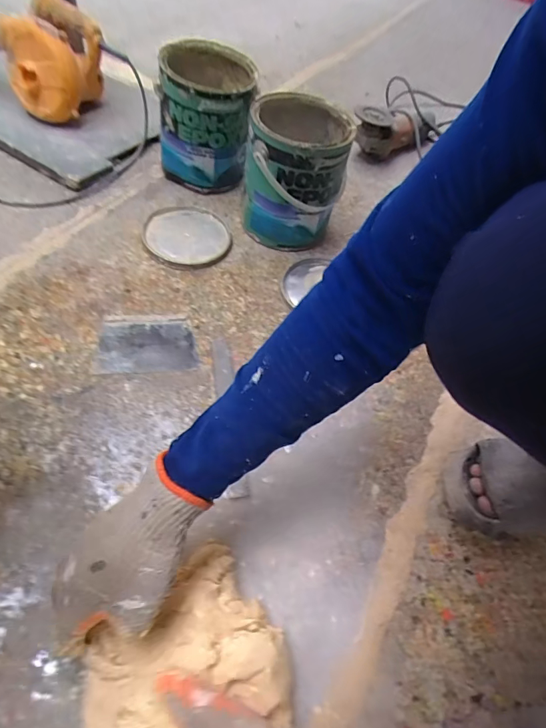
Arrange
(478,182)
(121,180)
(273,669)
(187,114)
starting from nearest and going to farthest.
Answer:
(478,182), (273,669), (187,114), (121,180)

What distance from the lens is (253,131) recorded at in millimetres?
674

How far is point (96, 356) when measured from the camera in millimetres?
586

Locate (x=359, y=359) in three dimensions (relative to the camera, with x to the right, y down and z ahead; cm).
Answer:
(6.8, -0.3, 32.9)

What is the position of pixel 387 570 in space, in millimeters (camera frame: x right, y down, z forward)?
(131, 235, 476)

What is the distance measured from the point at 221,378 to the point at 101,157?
0.600 metres

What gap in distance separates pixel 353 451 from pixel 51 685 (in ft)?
1.298

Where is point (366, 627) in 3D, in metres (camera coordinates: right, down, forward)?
(0.099, 0.278, 0.440)

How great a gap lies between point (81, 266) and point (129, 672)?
0.576 metres

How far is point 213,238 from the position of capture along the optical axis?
764mm

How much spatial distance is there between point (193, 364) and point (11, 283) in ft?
1.064

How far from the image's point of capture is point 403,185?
0.294 meters

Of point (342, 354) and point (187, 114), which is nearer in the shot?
point (342, 354)

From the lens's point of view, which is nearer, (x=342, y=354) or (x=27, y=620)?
(x=342, y=354)

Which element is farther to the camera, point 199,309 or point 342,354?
point 199,309

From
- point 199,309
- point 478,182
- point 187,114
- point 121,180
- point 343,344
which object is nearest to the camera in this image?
point 478,182

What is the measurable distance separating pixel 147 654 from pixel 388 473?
336 millimetres

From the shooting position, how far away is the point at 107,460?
0.501 meters

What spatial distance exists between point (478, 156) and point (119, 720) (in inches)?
19.25

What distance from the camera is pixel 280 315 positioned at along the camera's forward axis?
67.5cm

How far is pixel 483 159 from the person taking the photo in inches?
9.28

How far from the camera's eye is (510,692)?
431 mm

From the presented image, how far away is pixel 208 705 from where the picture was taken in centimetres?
29.5
